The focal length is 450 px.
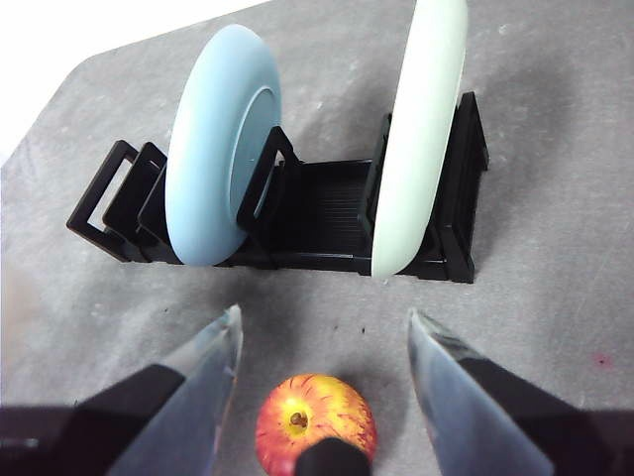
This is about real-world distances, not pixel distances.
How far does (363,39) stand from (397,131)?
1.285 feet

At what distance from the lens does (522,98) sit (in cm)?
40.0

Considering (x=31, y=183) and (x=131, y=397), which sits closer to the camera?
(x=131, y=397)

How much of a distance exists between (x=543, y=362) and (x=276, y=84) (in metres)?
0.294

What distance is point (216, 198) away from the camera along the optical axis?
1.027ft

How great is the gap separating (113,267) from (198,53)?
38.3 cm

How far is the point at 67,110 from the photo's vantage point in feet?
2.701

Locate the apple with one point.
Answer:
(316, 432)

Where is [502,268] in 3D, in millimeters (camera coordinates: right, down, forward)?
(131, 23, 329)

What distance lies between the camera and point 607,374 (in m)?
0.269

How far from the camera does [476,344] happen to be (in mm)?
309

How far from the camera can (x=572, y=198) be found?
33.4 centimetres

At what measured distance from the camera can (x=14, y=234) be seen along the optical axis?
66.9 cm

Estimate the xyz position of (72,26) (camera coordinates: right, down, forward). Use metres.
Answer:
(-0.482, -0.403, 0.856)

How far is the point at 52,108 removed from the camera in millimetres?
862

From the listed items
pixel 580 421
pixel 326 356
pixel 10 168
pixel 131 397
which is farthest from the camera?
pixel 10 168

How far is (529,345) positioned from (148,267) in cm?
39.1

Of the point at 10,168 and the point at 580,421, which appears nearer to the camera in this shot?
the point at 580,421
